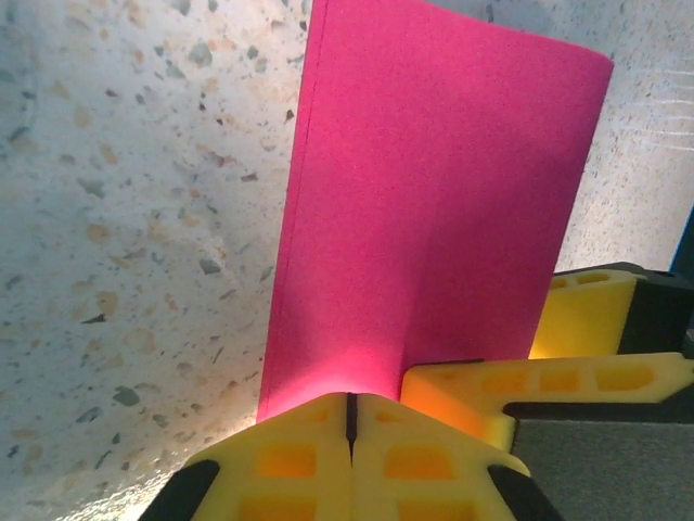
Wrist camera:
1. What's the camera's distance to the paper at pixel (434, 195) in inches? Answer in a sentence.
I'd estimate 4.0 inches.
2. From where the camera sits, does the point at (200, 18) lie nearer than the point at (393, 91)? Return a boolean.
true
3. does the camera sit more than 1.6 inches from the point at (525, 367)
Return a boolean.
true
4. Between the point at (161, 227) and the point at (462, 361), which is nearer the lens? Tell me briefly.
Going with the point at (161, 227).
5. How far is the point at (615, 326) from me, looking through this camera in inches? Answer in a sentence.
The depth is 5.3 inches.
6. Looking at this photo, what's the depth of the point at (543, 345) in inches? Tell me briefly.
Roughly 5.6 inches from the viewpoint.
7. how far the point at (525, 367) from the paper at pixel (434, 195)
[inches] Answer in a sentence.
I'd say 1.8 inches.
